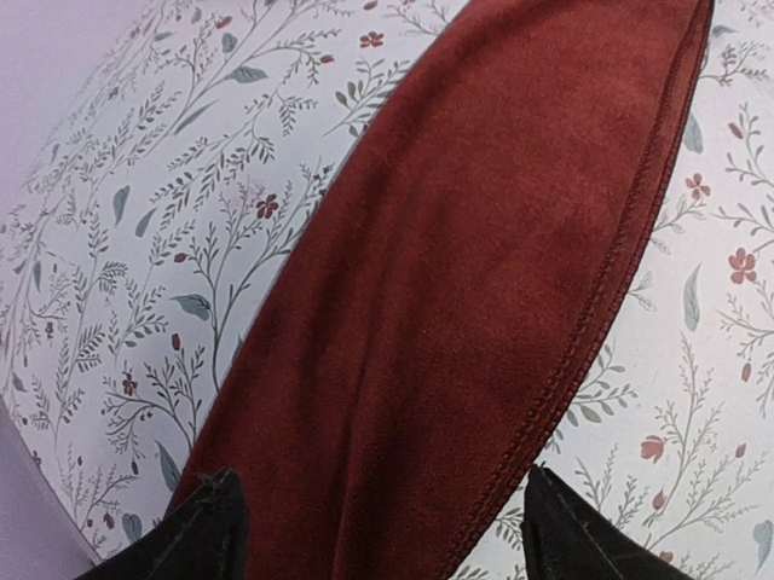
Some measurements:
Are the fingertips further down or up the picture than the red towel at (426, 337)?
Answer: down
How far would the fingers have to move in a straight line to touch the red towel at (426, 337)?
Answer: 83 millimeters
